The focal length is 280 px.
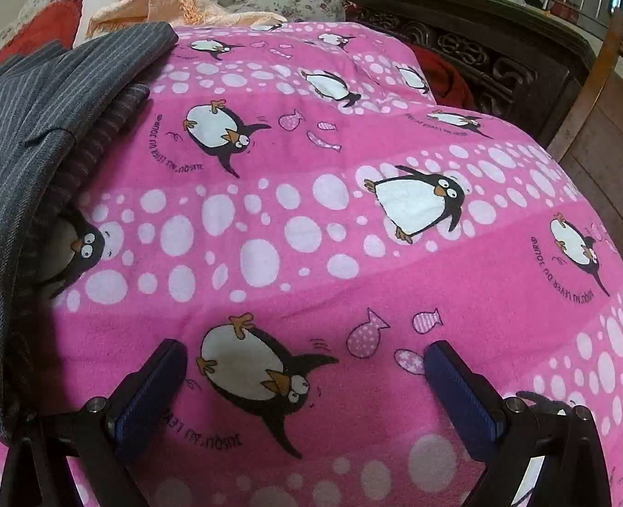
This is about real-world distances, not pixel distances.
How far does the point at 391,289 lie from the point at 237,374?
0.069 m

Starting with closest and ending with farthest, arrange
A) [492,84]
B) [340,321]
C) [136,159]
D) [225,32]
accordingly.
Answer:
[340,321], [136,159], [225,32], [492,84]

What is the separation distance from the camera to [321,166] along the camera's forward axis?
0.499ft

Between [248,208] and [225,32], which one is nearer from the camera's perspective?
[248,208]

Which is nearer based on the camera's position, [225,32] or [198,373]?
[198,373]

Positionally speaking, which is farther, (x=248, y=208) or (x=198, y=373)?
(x=248, y=208)

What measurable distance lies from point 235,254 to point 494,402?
11.2 cm

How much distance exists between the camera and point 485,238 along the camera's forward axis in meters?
0.125

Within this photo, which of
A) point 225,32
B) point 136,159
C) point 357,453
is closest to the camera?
point 357,453

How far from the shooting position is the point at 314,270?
119 mm

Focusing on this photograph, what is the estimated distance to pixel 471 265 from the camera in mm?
117

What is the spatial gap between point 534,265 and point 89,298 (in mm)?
210

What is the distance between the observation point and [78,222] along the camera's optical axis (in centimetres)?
10.2

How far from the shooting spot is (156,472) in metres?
0.066

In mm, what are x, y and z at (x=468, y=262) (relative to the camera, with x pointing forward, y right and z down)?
(118, 73, 4)

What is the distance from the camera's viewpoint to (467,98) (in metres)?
0.430

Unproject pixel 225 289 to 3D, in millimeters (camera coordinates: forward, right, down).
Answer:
(110, -34, 15)

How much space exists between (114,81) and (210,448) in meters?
0.198

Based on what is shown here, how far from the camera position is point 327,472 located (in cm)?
7.8

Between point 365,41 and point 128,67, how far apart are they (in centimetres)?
35.0

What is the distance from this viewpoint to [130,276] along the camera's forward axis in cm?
10.2

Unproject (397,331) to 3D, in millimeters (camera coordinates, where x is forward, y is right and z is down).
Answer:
(105, 34, 30)

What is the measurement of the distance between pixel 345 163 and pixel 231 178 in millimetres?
63
